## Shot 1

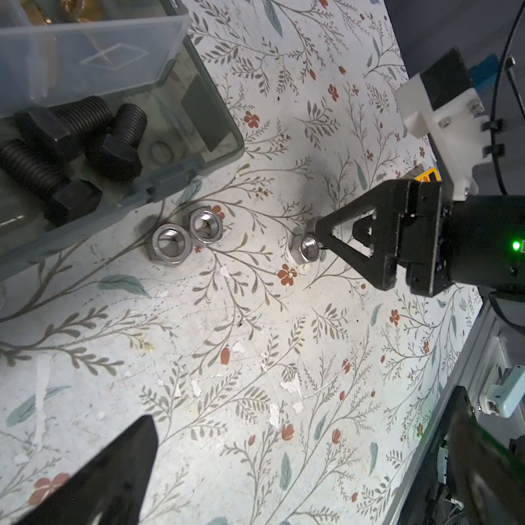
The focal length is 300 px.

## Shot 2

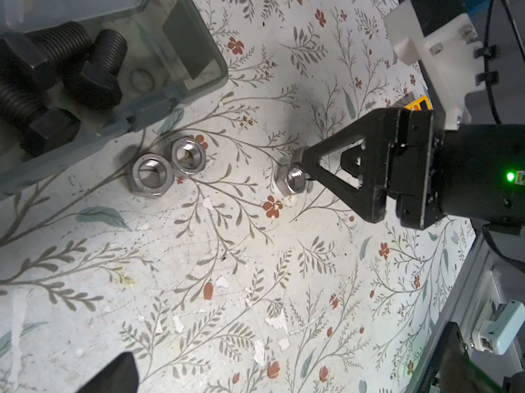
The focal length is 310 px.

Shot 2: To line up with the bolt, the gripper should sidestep left.
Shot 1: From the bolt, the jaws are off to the right as seen in the photo.
